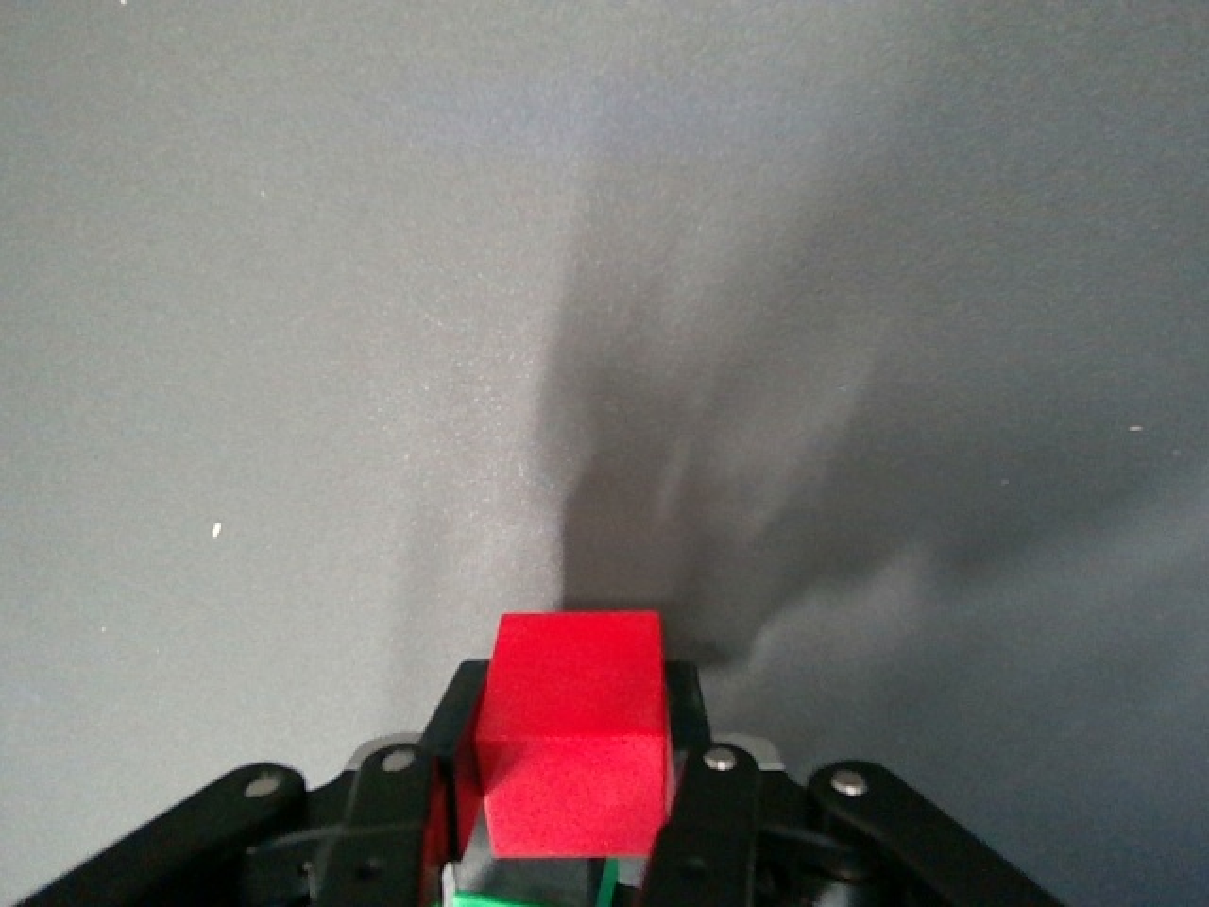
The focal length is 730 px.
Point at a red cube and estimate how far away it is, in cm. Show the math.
Pixel: (573, 732)
Edges: (569, 612), (575, 856)
Apparent span = sqrt((575 - 569)^2 + (856 - 612)^2) = 244 px
True span ≈ 4.6 cm
Depth = focal length * true span / apparent span = 730 * 4.6 / 244 = 13.8 cm
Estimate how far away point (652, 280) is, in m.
0.147
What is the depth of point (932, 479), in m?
0.152
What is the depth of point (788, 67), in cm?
12.9
